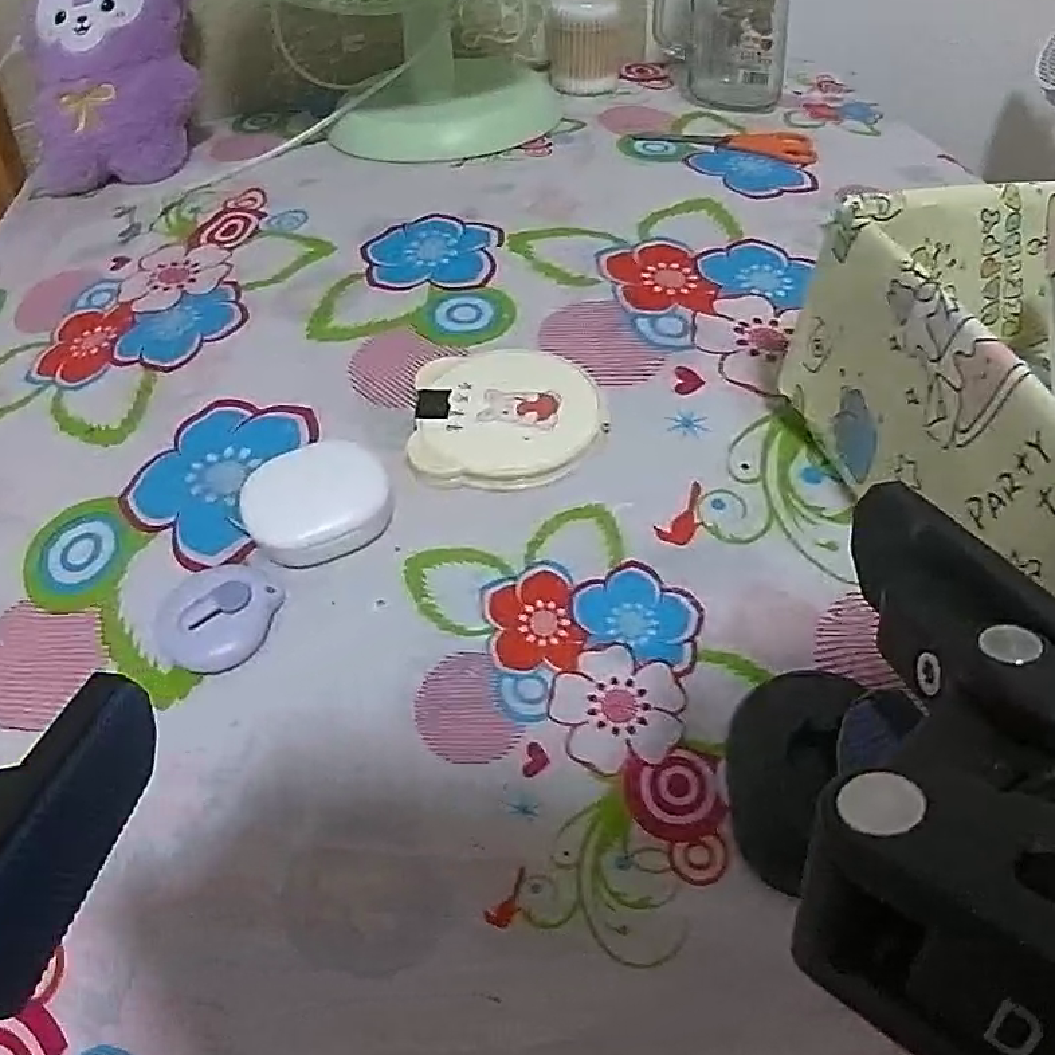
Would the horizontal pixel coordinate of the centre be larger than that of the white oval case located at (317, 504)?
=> yes
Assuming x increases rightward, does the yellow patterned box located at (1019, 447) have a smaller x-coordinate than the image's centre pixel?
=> no
